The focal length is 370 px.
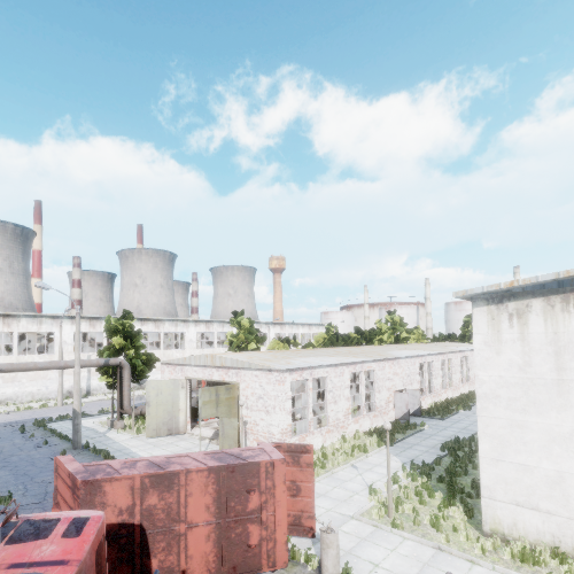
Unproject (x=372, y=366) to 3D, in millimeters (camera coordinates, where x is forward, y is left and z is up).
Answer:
(27445, -6239, -6166)

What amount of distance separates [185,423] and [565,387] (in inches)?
850

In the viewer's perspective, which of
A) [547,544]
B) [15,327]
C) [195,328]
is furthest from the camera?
[195,328]

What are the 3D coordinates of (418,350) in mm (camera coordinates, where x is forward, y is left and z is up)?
(38251, -13250, -6856)

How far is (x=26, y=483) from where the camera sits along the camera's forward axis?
15.7 meters

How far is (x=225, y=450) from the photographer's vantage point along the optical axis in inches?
434

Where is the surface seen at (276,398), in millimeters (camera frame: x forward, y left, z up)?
(19793, 671, -6327)

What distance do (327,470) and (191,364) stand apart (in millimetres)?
11984

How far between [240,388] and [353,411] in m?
9.31

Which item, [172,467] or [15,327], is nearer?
[172,467]

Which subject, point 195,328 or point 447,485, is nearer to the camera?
point 447,485

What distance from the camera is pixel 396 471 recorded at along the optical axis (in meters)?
16.7

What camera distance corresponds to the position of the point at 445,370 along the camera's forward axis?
1561 inches

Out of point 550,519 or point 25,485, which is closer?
point 550,519

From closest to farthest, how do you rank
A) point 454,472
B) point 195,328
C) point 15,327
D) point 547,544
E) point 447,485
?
point 547,544
point 447,485
point 454,472
point 15,327
point 195,328

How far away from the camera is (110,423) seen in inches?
1049

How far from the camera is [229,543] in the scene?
31.1 ft

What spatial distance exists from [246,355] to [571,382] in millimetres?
17105

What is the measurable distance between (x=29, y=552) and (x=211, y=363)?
58.5ft

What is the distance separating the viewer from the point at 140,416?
29.5m

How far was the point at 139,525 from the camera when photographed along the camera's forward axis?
8.77 meters

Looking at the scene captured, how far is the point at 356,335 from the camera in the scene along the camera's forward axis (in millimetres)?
62044

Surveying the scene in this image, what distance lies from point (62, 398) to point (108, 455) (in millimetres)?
22263
